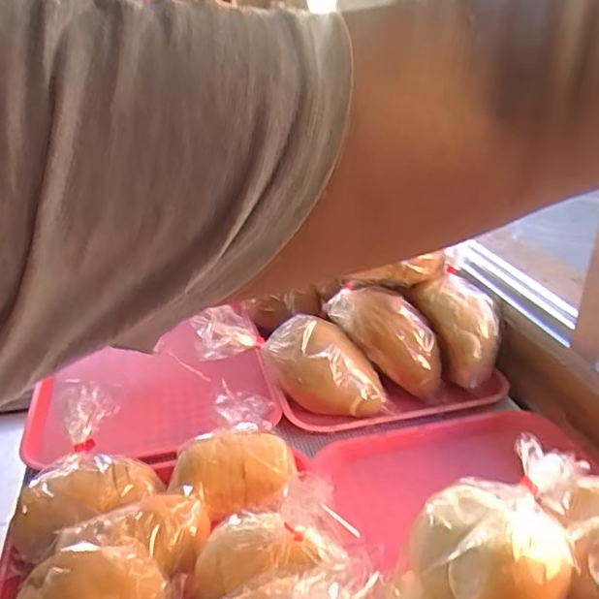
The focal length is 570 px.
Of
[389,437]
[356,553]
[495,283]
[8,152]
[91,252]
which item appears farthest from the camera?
[495,283]

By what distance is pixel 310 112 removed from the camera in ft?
0.536

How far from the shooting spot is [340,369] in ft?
2.281

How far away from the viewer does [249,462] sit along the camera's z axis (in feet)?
1.845

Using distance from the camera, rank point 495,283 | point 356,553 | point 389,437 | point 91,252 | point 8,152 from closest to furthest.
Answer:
point 8,152, point 91,252, point 356,553, point 389,437, point 495,283

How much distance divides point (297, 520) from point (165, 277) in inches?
11.10

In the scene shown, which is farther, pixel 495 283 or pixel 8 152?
pixel 495 283

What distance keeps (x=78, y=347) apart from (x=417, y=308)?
2.023 feet

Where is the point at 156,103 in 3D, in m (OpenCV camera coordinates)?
(-0.040, -0.056, 0.161)

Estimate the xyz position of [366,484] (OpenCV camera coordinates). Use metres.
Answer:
(0.077, 0.211, 0.650)

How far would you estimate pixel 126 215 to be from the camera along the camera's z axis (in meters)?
0.170

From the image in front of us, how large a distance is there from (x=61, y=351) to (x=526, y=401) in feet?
2.200

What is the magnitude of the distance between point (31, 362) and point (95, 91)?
0.375 ft

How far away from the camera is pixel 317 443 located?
66.9 cm

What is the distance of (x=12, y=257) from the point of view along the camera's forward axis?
17.5cm

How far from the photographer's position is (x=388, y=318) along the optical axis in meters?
0.741

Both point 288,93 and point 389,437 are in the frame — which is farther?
point 389,437

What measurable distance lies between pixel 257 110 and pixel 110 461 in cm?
48.7

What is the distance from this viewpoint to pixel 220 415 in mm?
682

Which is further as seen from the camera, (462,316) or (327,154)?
(462,316)

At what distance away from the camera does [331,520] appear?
39.5cm

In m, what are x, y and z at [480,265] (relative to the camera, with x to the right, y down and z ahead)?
(0.282, -0.054, 0.887)

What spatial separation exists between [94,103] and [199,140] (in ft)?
0.099
